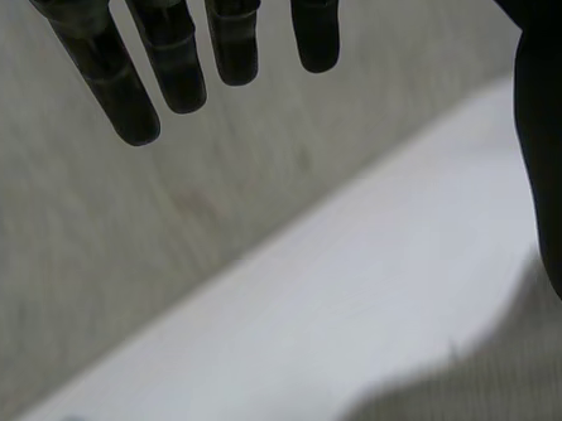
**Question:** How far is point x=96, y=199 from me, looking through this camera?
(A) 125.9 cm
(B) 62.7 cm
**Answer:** (B) 62.7 cm

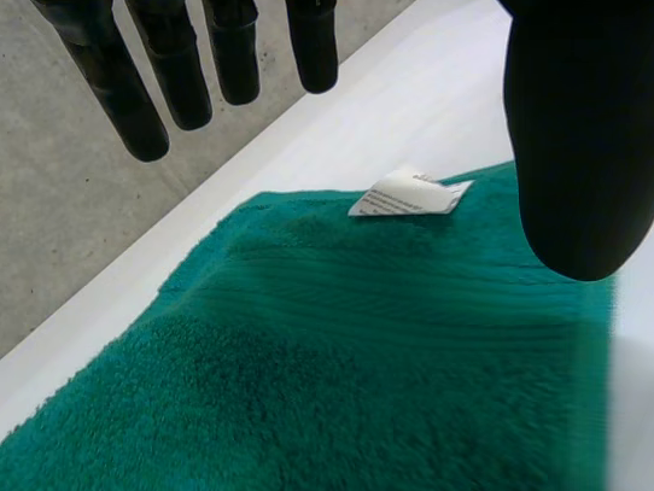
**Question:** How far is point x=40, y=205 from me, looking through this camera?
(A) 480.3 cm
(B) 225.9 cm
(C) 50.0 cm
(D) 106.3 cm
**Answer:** (C) 50.0 cm

